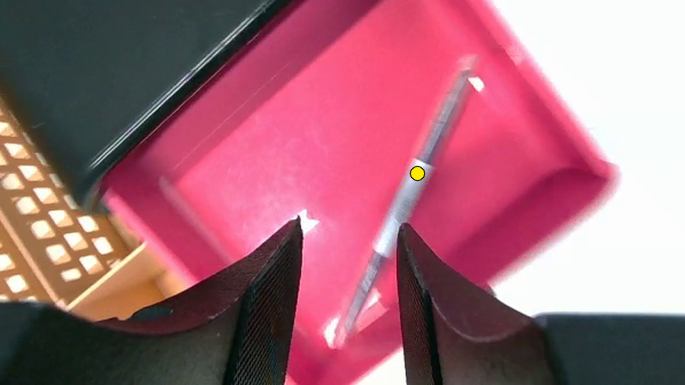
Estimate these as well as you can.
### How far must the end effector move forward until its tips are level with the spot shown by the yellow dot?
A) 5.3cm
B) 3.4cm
A

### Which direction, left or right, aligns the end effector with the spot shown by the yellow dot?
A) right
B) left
A

